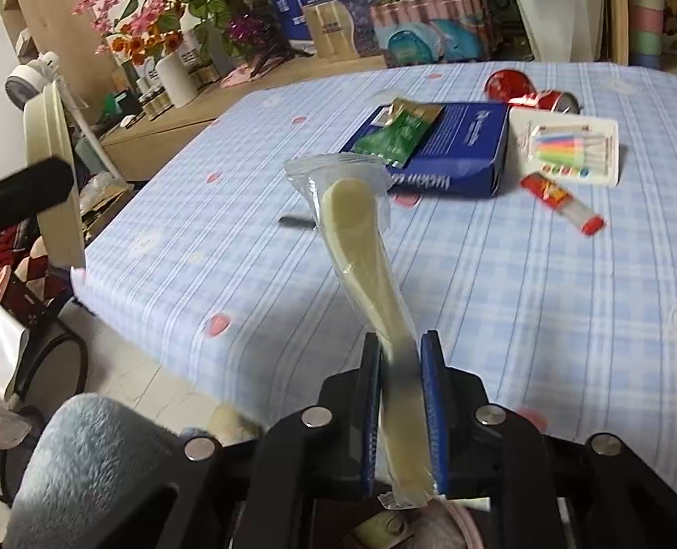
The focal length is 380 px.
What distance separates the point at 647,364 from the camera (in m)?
0.166

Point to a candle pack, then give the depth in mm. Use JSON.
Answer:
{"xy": [573, 148], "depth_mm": 278}

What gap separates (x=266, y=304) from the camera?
0.317m

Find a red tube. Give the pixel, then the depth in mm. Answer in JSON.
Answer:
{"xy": [561, 200], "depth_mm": 262}

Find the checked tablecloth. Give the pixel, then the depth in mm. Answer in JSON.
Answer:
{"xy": [613, 289], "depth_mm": 207}

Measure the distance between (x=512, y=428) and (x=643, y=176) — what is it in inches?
12.82

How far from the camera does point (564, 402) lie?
17.9 centimetres

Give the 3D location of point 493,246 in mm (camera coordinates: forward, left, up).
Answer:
(271, -117, 21)

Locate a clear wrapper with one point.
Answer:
(365, 265)

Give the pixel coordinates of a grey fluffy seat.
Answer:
(74, 478)

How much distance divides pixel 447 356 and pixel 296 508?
0.188 meters

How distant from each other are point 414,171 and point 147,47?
122.4cm

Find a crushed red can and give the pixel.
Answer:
(525, 87)

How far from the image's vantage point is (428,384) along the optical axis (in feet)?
0.302

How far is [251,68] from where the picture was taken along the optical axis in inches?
41.77

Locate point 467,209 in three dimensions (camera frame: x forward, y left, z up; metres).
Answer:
(0.306, -0.109, 0.056)

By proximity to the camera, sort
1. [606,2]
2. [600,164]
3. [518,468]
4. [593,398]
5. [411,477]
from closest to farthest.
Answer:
[518,468], [411,477], [593,398], [600,164], [606,2]

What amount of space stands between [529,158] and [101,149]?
6.024 feet

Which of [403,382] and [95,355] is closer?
[403,382]

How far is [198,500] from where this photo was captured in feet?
0.191

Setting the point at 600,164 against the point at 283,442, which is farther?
the point at 600,164

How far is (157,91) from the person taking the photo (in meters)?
1.191

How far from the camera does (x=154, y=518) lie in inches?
2.20
